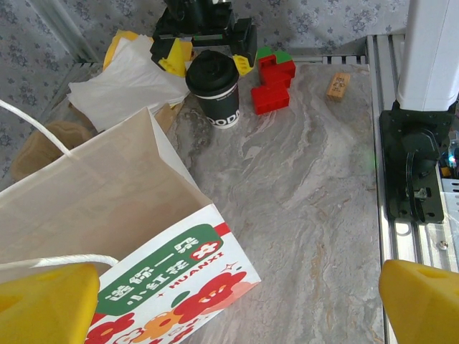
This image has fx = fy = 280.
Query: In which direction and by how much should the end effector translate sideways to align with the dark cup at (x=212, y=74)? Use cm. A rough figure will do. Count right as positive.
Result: -4
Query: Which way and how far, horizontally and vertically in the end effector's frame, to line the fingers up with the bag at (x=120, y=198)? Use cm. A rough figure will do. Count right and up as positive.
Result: -12, -7
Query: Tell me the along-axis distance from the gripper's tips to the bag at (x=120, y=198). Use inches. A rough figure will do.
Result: 7
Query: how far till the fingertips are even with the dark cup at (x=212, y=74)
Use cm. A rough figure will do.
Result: 40
